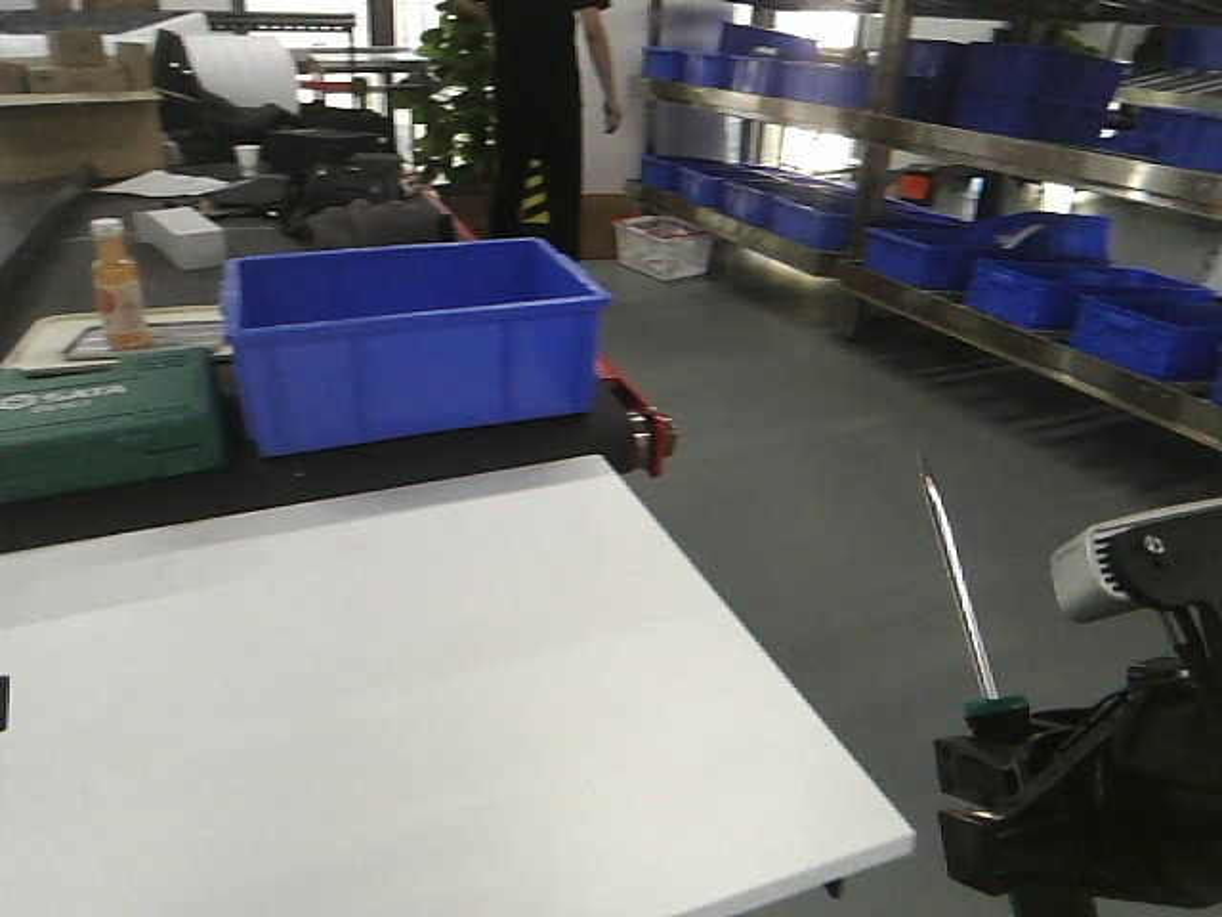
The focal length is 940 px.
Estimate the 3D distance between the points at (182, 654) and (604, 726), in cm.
42.2
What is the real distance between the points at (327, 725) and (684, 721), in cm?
31.3
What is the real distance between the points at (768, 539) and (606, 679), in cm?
167.7
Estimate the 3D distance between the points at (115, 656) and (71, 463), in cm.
30.1
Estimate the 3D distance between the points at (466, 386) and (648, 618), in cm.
44.9
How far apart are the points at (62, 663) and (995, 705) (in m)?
0.861
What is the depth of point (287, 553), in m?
1.077
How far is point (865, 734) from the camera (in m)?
1.897
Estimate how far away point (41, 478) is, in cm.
107.5
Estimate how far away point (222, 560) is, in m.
1.070
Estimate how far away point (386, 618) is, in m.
0.959
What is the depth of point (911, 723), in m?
1.884
